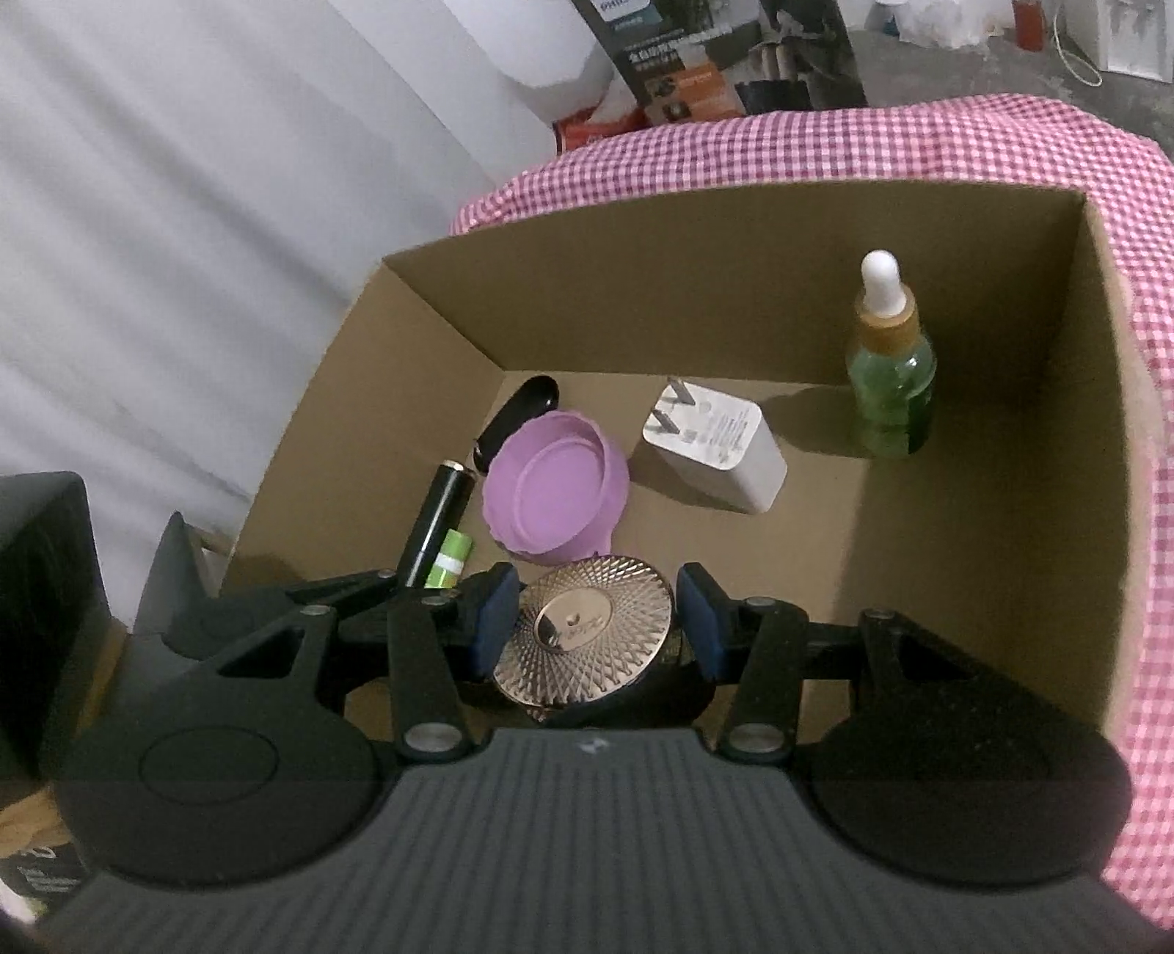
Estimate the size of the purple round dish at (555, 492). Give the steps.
True size ≈ 7.9 cm
Edges: (531, 561), (582, 415)
Size in pixels = √((582 - 531)² + (561 - 415)²) = 155 px
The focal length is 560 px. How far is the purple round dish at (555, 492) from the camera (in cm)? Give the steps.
Depth = focal length · true size / size in pixels = 560 · 7.9 / 155 = 28.5 cm
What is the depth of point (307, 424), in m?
0.251
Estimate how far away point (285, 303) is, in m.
1.064
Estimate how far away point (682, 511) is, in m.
0.264
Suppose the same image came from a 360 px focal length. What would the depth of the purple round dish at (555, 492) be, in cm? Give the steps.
Depth = focal length · true size / size in pixels = 360 · 7.9 / 155 = 18.3 cm
